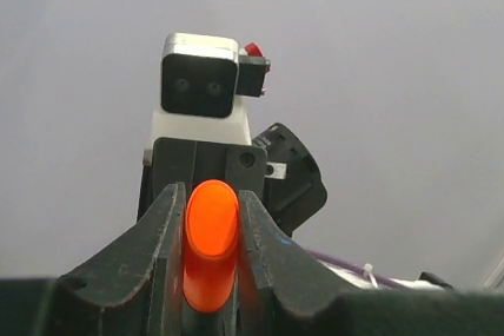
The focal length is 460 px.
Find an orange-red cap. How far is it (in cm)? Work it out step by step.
Position in the image: (210, 254)
Edge pixels: (208, 312), (213, 180)
Size in the image = √((213 - 208)² + (312 - 180)²) = 132 px
True size ≈ 3.6 cm
Distance from the camera = focal length × true size / size in the image = 460 × 3.6 / 132 = 12.5 cm
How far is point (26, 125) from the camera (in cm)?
71.6
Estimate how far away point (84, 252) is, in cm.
70.3
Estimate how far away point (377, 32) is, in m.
0.700
